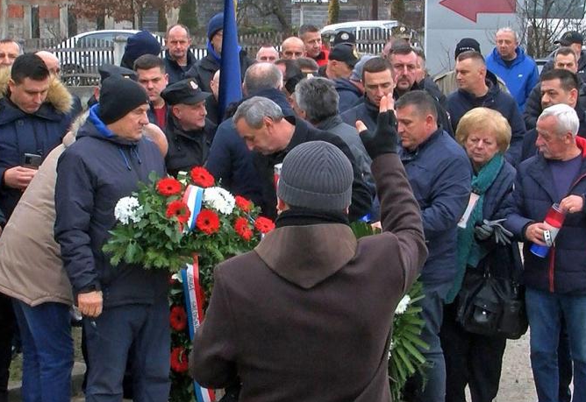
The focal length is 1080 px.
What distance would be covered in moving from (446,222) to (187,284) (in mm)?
1450

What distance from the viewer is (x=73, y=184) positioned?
5.23 metres

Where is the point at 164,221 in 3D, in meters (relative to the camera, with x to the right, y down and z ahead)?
(-0.63, 0.10, 5.29)

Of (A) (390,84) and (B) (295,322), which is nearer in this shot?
(B) (295,322)

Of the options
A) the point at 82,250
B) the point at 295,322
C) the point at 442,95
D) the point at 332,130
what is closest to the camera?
the point at 295,322

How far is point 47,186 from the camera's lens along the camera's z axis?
563 centimetres

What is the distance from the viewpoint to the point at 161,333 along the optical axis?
5574 millimetres

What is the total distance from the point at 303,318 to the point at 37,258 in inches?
113

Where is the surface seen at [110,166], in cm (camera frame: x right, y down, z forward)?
(-90, -17, 537)

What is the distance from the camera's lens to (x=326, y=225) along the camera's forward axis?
310 centimetres

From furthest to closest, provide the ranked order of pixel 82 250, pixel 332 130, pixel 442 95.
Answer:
1. pixel 442 95
2. pixel 332 130
3. pixel 82 250

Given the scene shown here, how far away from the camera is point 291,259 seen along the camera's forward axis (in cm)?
307

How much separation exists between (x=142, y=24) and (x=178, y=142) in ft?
147

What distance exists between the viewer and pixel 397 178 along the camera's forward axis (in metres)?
3.61

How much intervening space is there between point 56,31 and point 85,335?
1786 inches

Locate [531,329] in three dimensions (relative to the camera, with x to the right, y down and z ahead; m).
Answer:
(1.38, 0.75, 6.31)

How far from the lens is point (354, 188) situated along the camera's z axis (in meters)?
5.78

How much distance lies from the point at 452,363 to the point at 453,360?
0.02 metres

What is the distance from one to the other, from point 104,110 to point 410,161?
179 centimetres

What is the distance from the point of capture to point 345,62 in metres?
9.29

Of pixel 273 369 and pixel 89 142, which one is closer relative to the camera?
pixel 273 369

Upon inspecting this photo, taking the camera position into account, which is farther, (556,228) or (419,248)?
(556,228)

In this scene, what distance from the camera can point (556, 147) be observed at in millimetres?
6077
